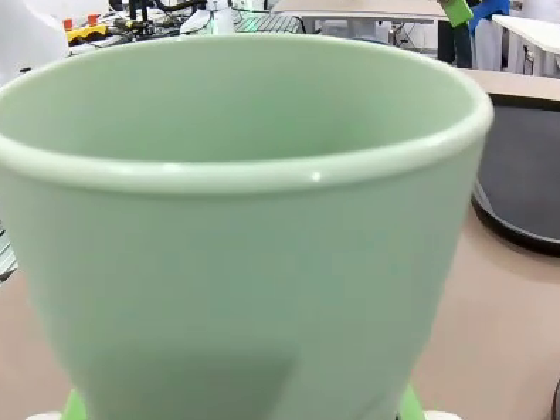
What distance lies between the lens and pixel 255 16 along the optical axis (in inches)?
81.01

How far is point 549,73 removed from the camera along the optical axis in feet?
4.10

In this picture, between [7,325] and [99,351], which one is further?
[7,325]

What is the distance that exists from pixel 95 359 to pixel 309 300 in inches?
1.31

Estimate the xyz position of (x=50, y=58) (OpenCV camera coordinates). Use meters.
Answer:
(-0.297, -0.199, 0.600)

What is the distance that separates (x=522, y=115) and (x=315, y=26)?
128.8 cm

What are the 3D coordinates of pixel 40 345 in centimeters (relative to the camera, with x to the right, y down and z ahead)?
(-12.9, 7.3, 24.9)

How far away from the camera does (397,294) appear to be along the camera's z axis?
6.6 centimetres

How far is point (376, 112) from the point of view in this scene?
0.11 metres

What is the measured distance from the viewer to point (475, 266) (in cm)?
30.7

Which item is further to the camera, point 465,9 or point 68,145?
point 465,9

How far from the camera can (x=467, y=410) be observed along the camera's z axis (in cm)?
20.9

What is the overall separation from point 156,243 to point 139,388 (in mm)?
28

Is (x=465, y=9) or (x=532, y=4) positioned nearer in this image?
(x=465, y=9)

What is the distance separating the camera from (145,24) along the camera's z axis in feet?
6.41

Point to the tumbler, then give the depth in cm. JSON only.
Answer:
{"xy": [240, 278], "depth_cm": 5.5}

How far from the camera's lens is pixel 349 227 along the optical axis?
2.17 inches
